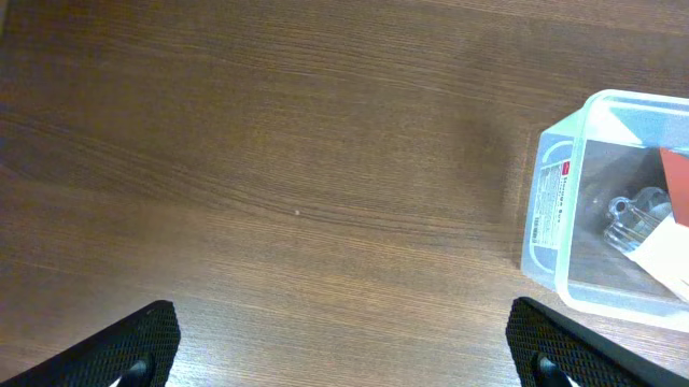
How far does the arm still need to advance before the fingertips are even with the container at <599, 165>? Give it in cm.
28.6 cm

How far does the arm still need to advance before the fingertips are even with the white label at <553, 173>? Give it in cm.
23.0 cm

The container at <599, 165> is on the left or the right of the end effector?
right

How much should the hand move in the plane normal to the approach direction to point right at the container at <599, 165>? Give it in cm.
right by 27.8 cm, then down by 6.6 cm

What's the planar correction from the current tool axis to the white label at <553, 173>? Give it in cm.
right by 19.5 cm, then down by 5.3 cm

